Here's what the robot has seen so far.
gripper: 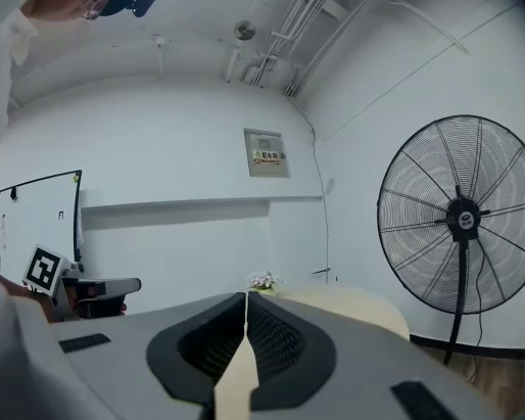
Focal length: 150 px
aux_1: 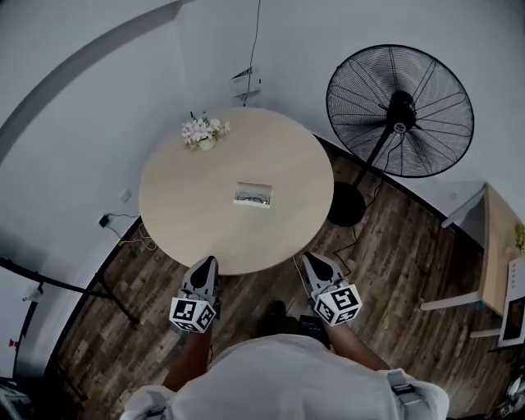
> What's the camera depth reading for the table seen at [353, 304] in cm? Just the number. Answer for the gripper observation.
61.2
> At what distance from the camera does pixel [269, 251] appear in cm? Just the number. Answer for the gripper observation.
150.2
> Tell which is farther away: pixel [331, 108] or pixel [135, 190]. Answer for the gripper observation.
pixel [331, 108]
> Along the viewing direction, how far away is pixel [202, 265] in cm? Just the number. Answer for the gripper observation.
121.0
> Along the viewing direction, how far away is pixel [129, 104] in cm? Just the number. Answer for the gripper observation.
109.7
